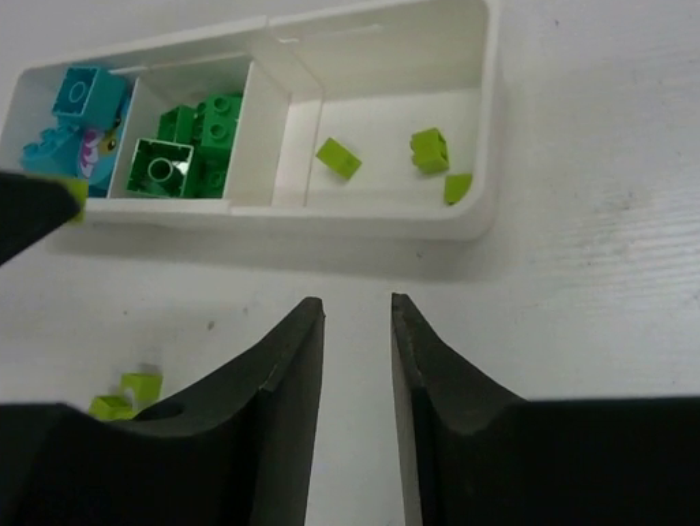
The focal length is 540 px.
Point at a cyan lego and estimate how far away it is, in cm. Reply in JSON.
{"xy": [92, 90], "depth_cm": 30.4}
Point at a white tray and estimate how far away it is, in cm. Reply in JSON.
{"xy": [374, 73], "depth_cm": 27.9}
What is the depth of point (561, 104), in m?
0.249
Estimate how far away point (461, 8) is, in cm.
22.3
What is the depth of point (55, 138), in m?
0.332
